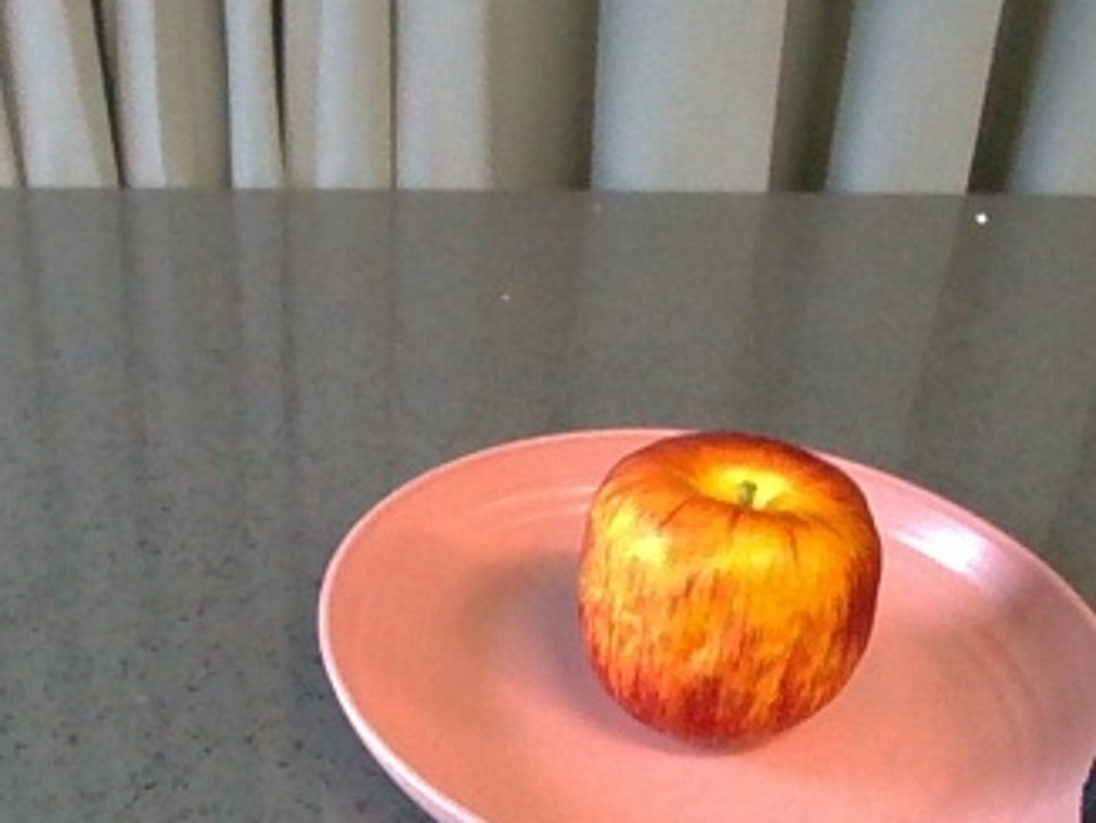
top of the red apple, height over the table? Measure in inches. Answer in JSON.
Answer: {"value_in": 2.7}
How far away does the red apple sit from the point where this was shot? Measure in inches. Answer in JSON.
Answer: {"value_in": 11.4}
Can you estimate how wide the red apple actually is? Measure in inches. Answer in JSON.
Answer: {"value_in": 2.6}
